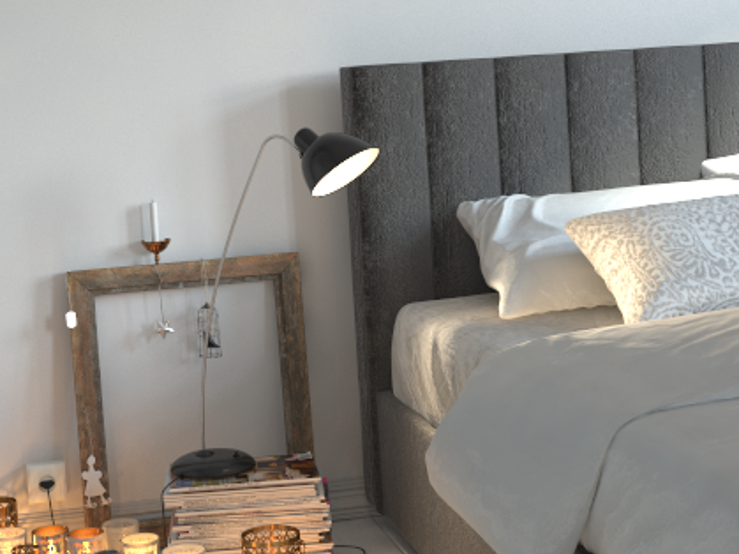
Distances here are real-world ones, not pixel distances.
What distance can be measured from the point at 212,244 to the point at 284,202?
0.63ft

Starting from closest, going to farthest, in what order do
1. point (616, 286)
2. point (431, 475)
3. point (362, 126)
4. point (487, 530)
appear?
point (487, 530) < point (431, 475) < point (616, 286) < point (362, 126)

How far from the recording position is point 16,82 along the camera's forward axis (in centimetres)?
342

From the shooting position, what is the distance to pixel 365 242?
3485 mm

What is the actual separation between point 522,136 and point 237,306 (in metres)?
0.76

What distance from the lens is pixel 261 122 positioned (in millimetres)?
3560

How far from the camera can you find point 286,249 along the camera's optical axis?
3609mm

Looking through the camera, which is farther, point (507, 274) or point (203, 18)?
point (203, 18)

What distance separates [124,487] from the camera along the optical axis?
11.8 feet

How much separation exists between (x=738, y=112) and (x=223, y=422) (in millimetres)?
1394

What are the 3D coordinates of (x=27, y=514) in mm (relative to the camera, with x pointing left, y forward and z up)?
(771, 3538, -533)

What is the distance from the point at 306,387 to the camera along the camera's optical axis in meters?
3.60

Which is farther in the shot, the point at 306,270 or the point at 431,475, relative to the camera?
the point at 306,270

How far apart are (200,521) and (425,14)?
1.28 metres

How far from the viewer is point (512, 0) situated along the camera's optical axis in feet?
12.0

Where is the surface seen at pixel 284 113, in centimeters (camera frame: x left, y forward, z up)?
(19, 357, 37)

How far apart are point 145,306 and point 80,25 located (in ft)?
2.13

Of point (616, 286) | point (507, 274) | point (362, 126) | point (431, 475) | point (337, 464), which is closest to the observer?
point (431, 475)

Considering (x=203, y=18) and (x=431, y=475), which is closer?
(x=431, y=475)

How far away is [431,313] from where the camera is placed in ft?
10.8

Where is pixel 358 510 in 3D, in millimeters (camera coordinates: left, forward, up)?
(26, 3692, -542)

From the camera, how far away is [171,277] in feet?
11.5

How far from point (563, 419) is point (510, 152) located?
1.24 meters
